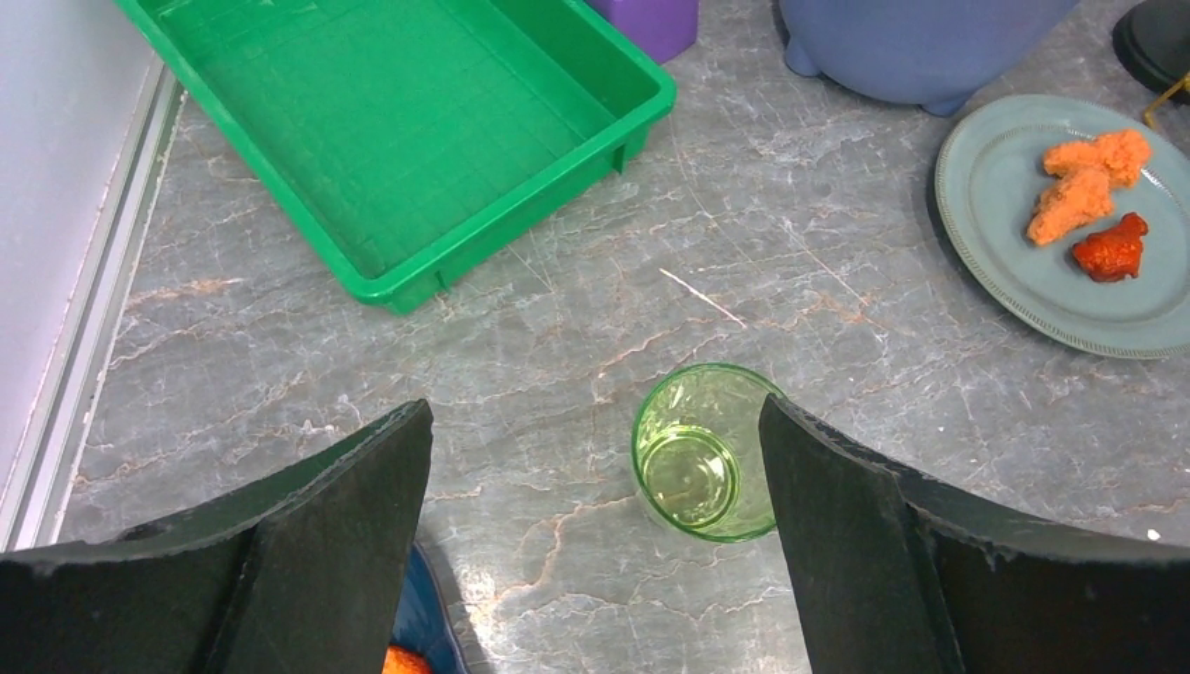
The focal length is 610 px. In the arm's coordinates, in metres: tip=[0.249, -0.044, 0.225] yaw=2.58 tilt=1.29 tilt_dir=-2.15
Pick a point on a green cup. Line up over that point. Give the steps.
Green cup: at (696, 434)
Where the gripper would land: (581, 524)
Offset right in the picture ~ 0.069 m
Offset up in the picture ~ 0.052 m
Picture right, in the arm's axes = (cos(yaw), sin(yaw)) = (cos(2.58), sin(2.58)) = (-0.846, 0.533)
Picture up, in the arm's axes = (-sin(yaw), cos(yaw)) = (-0.533, -0.846)
Move = offset right * picture right + offset up * picture up = 0.069 * (-0.846, 0.533) + 0.052 * (-0.533, -0.846) = (-0.086, -0.007) m
Target = tip + move = (0.249, -0.044) + (-0.086, -0.007) = (0.163, -0.051) m
Distance to move = sqrt((-0.086)**2 + (-0.007)**2) = 0.086 m
Lined up to begin with (within 0.02 m)? 0.086 >= 0.02, so no
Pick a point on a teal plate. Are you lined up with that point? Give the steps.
Teal plate: at (1121, 319)
Where the gripper would land: (581, 524)
Offset right in the picture ~ 0.368 m
Offset up in the picture ~ 0.133 m
Picture right, in the arm's axes = (cos(yaw), sin(yaw)) = (cos(2.58), sin(2.58)) = (-0.846, 0.533)
Picture up, in the arm's axes = (-sin(yaw), cos(yaw)) = (-0.533, -0.846)
Move = offset right * picture right + offset up * picture up = 0.368 * (-0.846, 0.533) + 0.133 * (-0.533, -0.846) = (-0.382, 0.084) m
Target = tip + move = (0.249, -0.044) + (-0.382, 0.084) = (-0.133, 0.040) m
Distance to move = sqrt((-0.382)**2 + 0.084**2) = 0.391 m
Lined up (within 0.02 m)? 0.391 >= 0.02, so no
